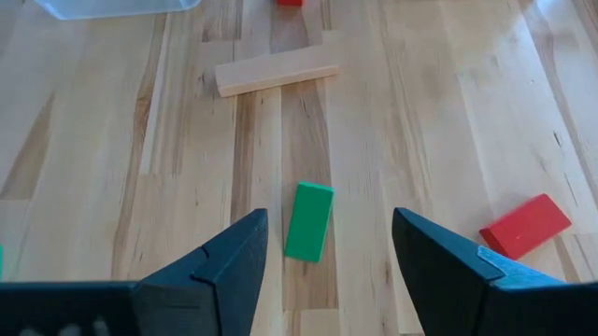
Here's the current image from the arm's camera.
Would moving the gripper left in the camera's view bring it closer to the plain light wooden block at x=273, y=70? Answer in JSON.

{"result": "yes"}

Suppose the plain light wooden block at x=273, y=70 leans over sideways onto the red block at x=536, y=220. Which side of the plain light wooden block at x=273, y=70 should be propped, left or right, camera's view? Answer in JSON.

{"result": "right"}

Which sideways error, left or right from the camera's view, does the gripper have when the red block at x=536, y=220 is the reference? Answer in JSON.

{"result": "left"}

